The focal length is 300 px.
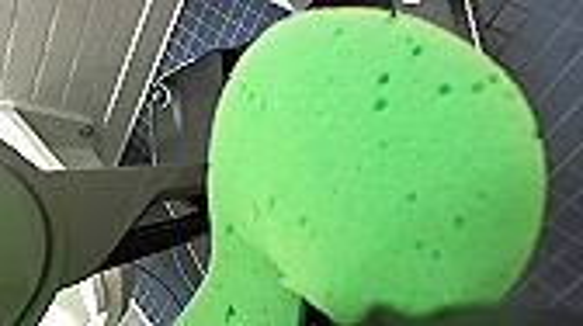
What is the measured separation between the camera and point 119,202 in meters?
0.215

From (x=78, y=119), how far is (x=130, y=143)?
0.214 m

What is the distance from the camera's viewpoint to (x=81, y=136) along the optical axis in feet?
3.448

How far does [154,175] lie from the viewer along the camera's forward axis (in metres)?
0.236

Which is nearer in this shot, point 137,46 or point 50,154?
point 50,154

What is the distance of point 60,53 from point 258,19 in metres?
0.671

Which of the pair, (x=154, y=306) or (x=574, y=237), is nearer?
(x=574, y=237)

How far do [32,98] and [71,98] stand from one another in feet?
0.364

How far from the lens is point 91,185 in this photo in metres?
0.201

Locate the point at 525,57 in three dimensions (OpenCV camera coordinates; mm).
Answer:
(476, -213, 590)

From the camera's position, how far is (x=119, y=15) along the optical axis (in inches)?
41.29

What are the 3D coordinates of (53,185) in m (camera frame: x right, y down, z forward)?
(-0.138, 0.012, 0.182)

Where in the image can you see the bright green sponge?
(373,175)

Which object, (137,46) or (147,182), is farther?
(137,46)

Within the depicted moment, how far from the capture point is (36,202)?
160 millimetres

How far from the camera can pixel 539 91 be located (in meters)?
0.583

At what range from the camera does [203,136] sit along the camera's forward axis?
617 mm

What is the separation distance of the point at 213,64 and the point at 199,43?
44.0cm
